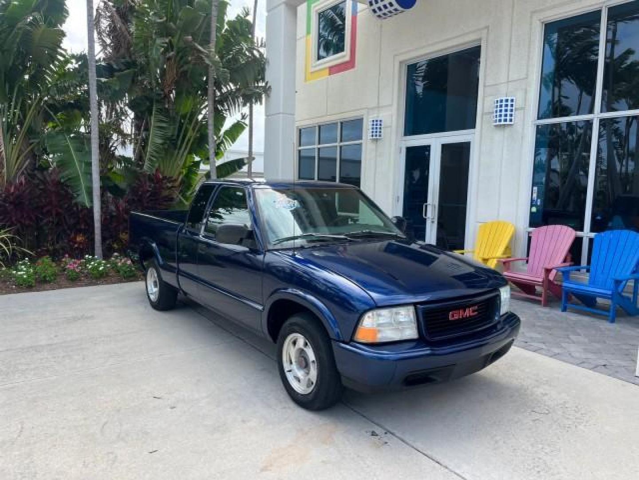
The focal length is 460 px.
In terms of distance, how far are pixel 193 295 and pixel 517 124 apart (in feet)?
18.8

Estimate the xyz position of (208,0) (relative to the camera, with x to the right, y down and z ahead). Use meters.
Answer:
(-2.18, -4.70, 9.03)

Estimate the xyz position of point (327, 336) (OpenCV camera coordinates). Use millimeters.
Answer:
(55, 687, 3275)

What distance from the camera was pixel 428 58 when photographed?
912cm

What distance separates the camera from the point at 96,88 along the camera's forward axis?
8.92 m

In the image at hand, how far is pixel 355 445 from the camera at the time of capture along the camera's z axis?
10.1 ft

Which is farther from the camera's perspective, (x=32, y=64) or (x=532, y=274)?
(x=32, y=64)

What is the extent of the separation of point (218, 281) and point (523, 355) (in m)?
3.19

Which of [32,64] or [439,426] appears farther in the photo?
[32,64]

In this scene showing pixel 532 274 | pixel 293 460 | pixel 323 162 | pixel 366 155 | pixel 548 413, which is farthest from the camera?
pixel 323 162

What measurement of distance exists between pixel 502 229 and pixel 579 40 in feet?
9.93

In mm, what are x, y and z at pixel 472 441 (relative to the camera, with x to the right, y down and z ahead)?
(1039, 1364, 3117)

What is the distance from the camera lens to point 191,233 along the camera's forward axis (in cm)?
516

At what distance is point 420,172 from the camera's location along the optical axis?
937 cm

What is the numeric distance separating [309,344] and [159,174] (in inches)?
294

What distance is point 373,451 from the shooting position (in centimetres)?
300

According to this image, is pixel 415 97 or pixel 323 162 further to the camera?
pixel 323 162

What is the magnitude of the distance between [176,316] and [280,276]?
287 cm

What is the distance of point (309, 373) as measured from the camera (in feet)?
11.6

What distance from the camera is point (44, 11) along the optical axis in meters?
8.45

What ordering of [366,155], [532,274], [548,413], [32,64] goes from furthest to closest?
[366,155]
[32,64]
[532,274]
[548,413]

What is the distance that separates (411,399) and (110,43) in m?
10.3

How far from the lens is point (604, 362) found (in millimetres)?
4543
